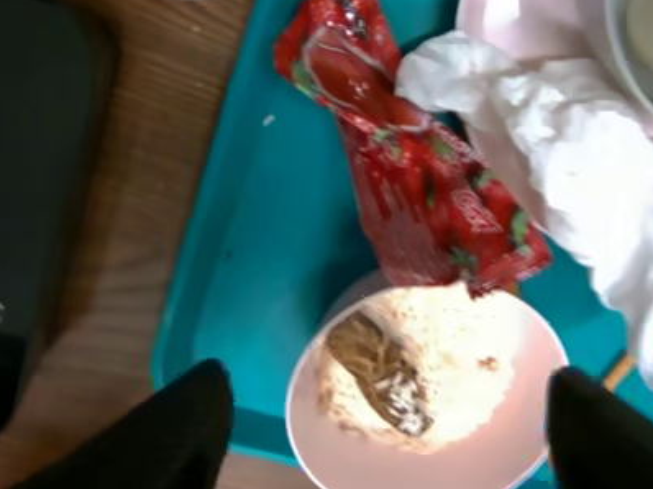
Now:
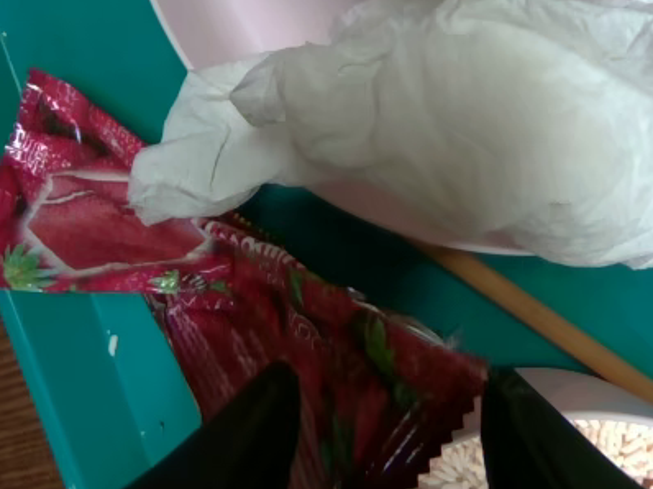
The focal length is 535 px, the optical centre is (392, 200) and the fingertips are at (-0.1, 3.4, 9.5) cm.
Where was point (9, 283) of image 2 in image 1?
[294, 80]
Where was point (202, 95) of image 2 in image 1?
[461, 49]
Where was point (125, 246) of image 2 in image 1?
[355, 97]
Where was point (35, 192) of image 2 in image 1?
[313, 31]
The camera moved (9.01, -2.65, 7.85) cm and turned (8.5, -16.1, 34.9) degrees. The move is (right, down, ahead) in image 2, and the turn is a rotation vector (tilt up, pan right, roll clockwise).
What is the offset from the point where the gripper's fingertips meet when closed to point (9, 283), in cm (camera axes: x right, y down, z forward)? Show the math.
Same point in image 1: (294, 80)
Lens distortion: small
Without the rotation = (294, 80) rotated by (-8.5, 16.1, -34.9) degrees = (411, 189)
Disparity in x = 411 - 9 = 402 px
Pixels from centre = 411 - 392 = 19 px
Depth = (focal length * move right - pixels from centre * move ahead) / disparity = (535 * 9.01 - 19 * 7.85) / 402 = (4820.35 - 149.15) / 402 = 4671.2 / 402 = 11.6 cm
Right of the camera = (x - centre x) * depth / focal length = (9 - 392) * 11.6 / 535 = -8.3 cm
Down from the camera = (y - centre y) * depth / focal length = (283 - 200) * 11.6 / 535 = 1.8 cm
Offset = (right, down, depth) - fingertips = (-8.3, 1.8, 11.6) - (-0.1, 3.4, 9.5) = (-8.2, -1.6, 2.1) cm
Between the fingers? no
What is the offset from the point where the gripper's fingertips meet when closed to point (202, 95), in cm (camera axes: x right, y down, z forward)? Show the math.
Same point in image 1: (461, 49)
Lens distortion: small
Without the rotation = (461, 49) rotated by (-8.5, 16.1, -34.9) degrees = (528, 65)
Disparity in x = 528 - 202 = 326 px
Pixels from centre = 528 - 392 = 136 px
Depth = (focal length * move right - pixels from centre * move ahead) / disparity = (535 * 9.01 - 136 * 7.85) / 326 = (4820.35 - 1067.6) / 326 = 3752.75 / 326 = 11.5 cm
Right of the camera = (x - centre x) * depth / focal length = (202 - 392) * 11.5 / 535 = -4.1 cm
Down from the camera = (y - centre y) * depth / focal length = (95 - 200) * 11.5 / 535 = -2.3 cm
Offset = (right, down, depth) - fingertips = (-4.1, -2.3, 11.5) - (-0.1, 3.4, 9.5) = (-4.0, -5.7, 2.0) cm
Between the fingers? no
